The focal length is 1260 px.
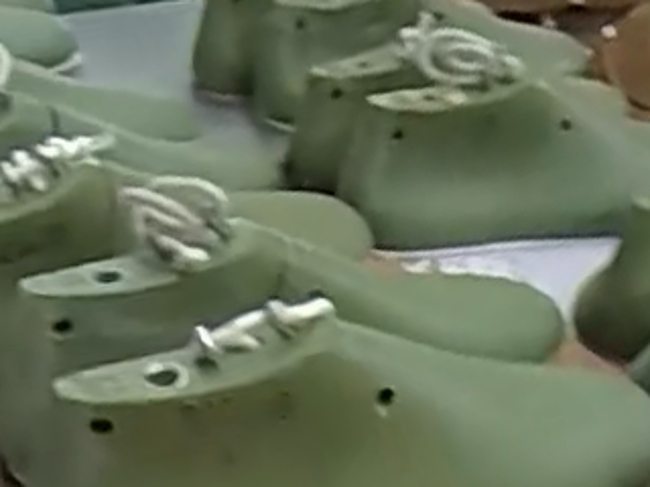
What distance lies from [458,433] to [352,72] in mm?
281

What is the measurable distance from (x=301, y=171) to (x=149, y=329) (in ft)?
0.723

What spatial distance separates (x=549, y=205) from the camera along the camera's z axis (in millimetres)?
684

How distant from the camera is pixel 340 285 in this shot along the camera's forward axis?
514mm

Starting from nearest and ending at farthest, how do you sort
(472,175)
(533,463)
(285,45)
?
1. (533,463)
2. (472,175)
3. (285,45)

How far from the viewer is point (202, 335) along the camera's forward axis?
42.6cm

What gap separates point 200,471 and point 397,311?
0.144m

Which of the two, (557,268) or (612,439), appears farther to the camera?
(557,268)

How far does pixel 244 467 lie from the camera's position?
1.386ft

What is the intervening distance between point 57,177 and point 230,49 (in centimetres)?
34.1

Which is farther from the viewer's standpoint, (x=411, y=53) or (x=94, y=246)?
(x=411, y=53)

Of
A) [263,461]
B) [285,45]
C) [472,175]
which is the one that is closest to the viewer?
[263,461]

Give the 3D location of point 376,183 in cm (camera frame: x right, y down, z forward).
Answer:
(2.7, -3.1, 64.9)

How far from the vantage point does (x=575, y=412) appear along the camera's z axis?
50.8cm

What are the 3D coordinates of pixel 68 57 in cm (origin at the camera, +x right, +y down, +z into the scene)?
(-16.8, -12.1, 82.7)

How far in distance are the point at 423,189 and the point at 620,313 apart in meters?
0.131

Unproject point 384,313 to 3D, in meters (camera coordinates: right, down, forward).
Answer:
(0.025, 0.029, 0.528)

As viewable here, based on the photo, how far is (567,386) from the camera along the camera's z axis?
51.7 centimetres

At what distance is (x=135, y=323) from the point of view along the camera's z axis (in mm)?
468

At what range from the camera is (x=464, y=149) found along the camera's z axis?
0.657 metres

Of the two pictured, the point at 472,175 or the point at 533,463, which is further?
the point at 472,175

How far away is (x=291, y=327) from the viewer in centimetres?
43.0

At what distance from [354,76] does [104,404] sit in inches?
12.97
